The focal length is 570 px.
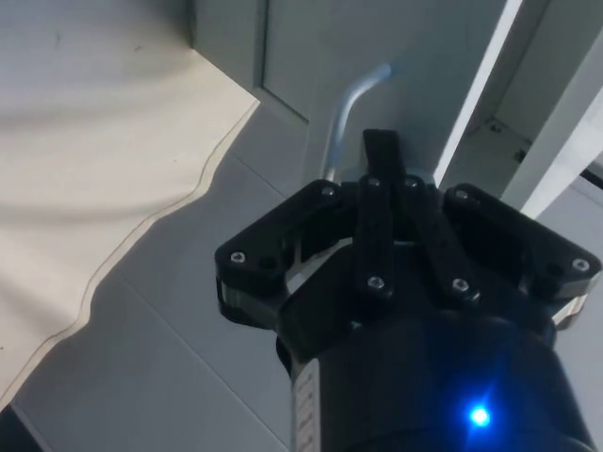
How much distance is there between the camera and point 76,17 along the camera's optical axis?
1.459ft

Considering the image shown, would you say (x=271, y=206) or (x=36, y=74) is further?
(x=271, y=206)

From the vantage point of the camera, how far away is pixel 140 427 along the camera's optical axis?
4.104ft

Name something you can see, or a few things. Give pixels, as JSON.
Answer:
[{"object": "curved silver handle", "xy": [348, 107]}]

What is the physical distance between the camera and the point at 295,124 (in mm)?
502

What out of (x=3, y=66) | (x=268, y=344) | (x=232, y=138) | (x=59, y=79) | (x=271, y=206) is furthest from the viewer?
(x=271, y=206)

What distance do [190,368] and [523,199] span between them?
40.60 inches

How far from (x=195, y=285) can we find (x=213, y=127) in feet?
2.371

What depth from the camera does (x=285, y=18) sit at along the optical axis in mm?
439

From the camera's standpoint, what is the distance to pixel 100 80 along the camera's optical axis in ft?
1.635

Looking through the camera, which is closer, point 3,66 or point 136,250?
point 3,66

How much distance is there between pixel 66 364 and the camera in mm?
1336

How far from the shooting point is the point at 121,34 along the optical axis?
0.484 metres

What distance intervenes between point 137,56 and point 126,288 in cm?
93.2

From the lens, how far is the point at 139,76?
529mm

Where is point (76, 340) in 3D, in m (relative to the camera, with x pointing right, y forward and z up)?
(-0.530, 1.349, -0.244)

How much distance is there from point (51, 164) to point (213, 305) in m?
0.810

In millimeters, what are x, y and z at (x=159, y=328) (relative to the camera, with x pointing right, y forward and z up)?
(-328, 1310, -211)
